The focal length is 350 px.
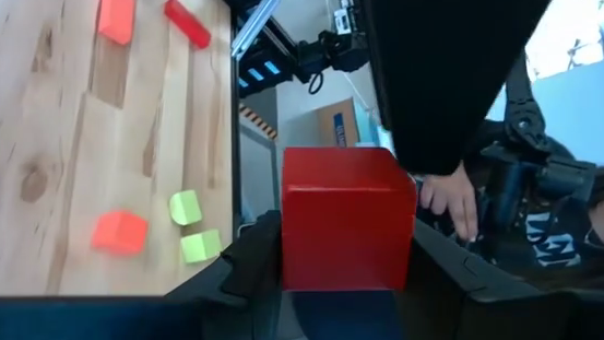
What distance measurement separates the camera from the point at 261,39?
716mm

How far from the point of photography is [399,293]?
8.9cm

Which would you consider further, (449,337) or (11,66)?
(11,66)

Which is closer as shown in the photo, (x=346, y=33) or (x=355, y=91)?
(x=346, y=33)

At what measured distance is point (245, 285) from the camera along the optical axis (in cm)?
6.3

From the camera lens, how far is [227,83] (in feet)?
1.868

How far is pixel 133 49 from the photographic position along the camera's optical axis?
0.408 metres

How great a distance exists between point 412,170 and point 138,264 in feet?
1.057

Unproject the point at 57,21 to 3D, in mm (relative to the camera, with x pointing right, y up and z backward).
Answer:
(-231, 140, -331)

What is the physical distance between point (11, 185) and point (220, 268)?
283 millimetres

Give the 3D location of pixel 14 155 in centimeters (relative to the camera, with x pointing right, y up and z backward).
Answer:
(-22.2, 1.1, -27.2)

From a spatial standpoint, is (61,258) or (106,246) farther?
(106,246)

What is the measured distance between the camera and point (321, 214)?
8.2 cm

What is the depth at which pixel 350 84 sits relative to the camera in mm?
3401

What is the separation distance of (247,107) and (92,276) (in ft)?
6.659

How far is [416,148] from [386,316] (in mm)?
472

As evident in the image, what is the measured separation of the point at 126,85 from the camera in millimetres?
386

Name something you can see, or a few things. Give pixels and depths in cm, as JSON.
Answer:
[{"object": "red cube", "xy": [347, 219], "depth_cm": 8.2}]
